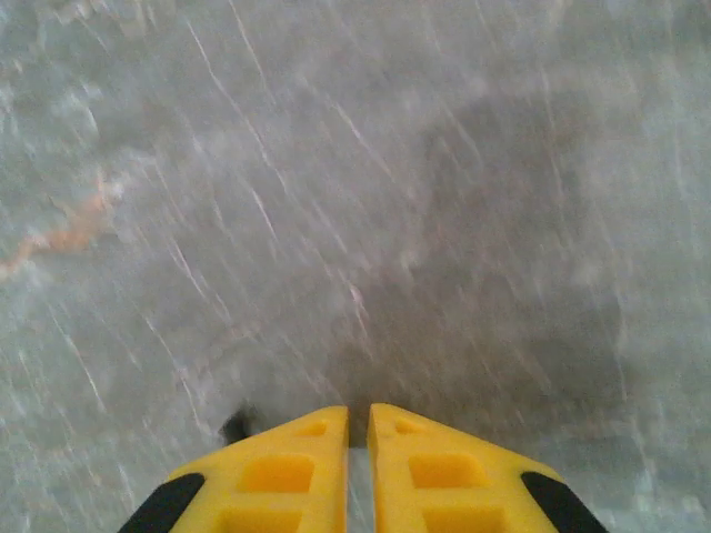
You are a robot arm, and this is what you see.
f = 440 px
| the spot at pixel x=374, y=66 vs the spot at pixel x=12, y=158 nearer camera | the spot at pixel x=374, y=66 |
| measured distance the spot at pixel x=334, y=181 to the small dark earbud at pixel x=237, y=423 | 2.5 in |
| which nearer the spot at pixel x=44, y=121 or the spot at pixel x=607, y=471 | the spot at pixel x=607, y=471 |
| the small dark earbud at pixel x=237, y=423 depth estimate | 4.1 in |
